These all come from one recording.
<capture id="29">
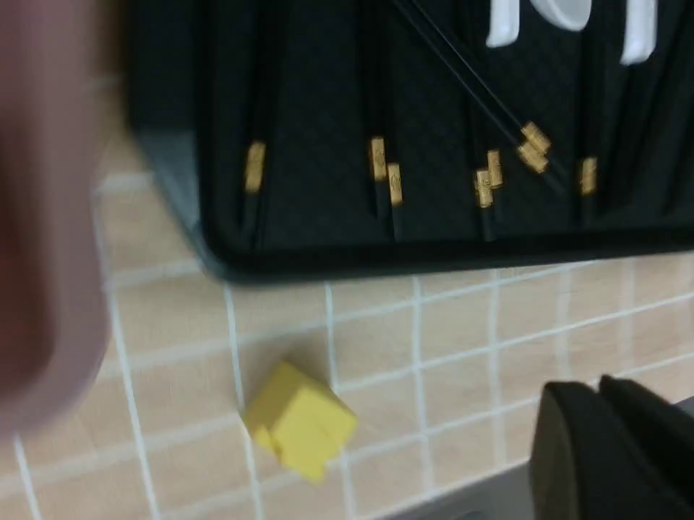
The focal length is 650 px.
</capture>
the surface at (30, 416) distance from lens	19.1 cm
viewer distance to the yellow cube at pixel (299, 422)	29.4 cm
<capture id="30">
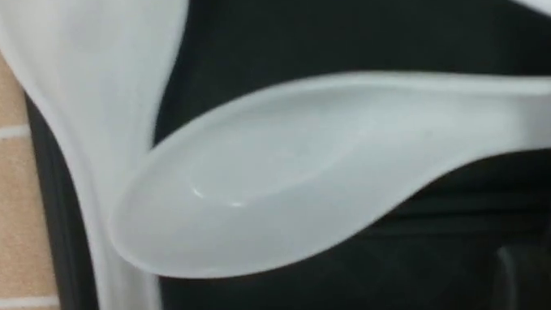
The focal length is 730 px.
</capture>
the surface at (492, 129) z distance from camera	14.4 cm
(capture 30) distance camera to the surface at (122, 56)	17.1 cm
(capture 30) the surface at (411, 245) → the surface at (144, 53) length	7.5 cm
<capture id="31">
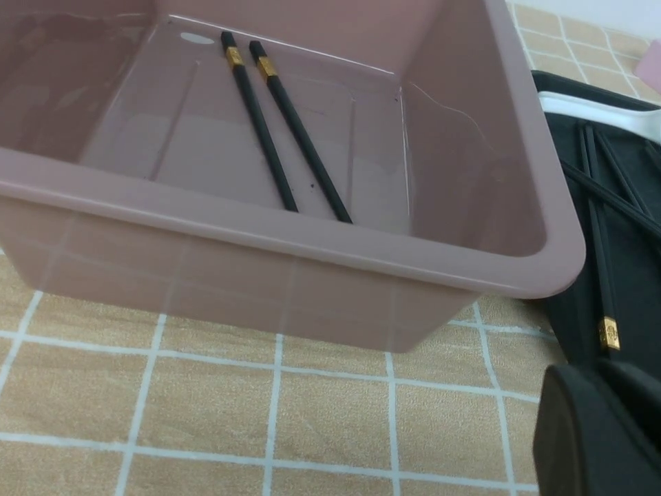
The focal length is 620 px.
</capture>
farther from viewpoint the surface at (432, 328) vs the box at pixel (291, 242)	the surface at (432, 328)
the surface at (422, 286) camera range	21.0 cm
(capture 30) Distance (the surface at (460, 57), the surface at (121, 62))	7.7 cm
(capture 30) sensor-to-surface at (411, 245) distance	16.4 cm
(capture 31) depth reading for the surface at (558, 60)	51.0 cm
